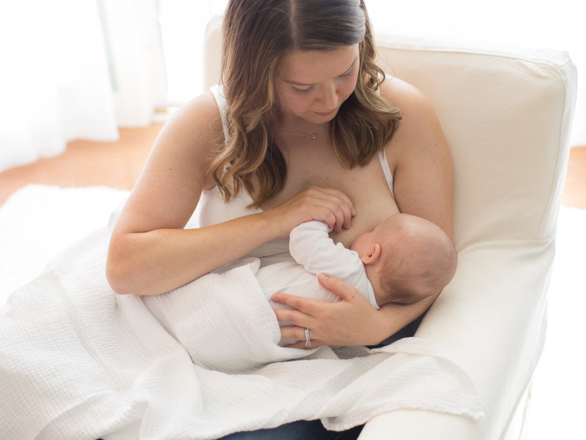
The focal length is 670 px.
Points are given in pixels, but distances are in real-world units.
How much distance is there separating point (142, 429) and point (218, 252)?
1.25ft

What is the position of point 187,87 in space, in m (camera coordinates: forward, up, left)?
(3.93, 0.77, 0.61)

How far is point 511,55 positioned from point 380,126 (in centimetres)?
33

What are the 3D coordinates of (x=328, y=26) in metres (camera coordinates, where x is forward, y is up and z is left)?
(1.20, 0.35, -0.06)

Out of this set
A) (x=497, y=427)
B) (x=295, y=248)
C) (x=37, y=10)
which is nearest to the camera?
(x=497, y=427)

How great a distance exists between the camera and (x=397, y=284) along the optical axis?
1369 millimetres

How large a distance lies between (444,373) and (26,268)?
202 centimetres

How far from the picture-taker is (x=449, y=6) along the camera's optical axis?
2.96 m

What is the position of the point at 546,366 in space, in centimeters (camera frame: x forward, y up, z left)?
(210, -46, -80)

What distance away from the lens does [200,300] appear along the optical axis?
1.37 meters

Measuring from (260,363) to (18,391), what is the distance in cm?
45

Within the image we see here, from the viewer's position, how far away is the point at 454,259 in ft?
4.48

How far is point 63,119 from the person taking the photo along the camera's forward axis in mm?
3752

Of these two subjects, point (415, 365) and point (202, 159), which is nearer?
point (415, 365)

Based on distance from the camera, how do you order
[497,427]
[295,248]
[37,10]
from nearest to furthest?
[497,427], [295,248], [37,10]

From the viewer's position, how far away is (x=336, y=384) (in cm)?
130

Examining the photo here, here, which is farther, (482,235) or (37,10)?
(37,10)

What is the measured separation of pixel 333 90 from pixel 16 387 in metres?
0.79

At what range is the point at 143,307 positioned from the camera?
4.68 ft

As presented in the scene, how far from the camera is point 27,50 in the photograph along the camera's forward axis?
335 cm

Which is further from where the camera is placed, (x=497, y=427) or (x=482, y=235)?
(x=482, y=235)

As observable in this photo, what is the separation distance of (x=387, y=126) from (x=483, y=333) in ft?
1.58

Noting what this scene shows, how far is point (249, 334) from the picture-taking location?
1.33 metres
